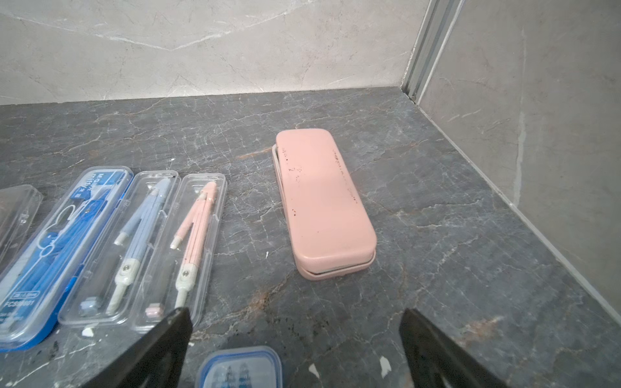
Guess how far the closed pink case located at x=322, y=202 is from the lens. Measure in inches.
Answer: Around 7.9 in.
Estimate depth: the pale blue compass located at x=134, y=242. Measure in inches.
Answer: Maybe 7.5 in.
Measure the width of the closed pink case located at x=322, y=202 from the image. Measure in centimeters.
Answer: It measures about 7.1 cm.
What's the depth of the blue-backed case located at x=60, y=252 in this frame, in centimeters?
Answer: 18.1 cm, roughly.
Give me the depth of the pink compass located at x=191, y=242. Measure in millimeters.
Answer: Roughly 193 mm.
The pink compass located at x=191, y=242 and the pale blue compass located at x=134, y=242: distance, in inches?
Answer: About 1.9 in.
